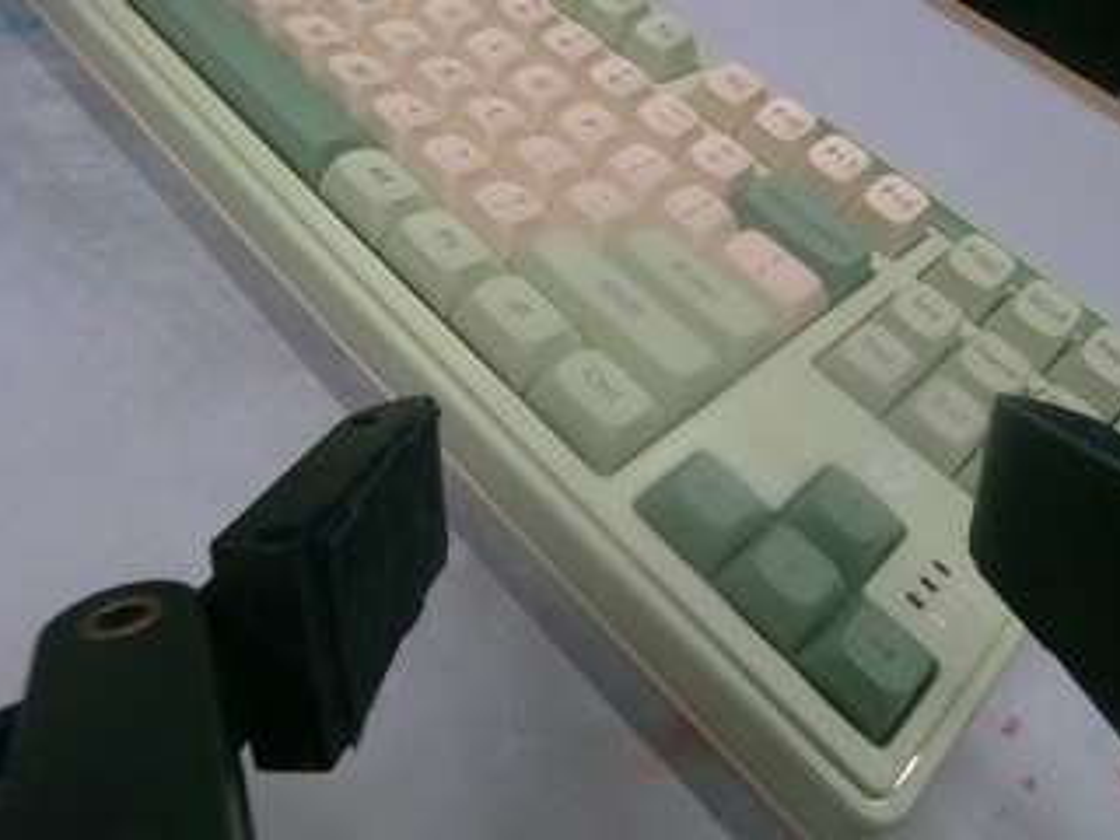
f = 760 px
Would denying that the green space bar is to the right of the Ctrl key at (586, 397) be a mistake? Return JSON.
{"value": "no"}
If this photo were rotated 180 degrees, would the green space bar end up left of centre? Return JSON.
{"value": "no"}
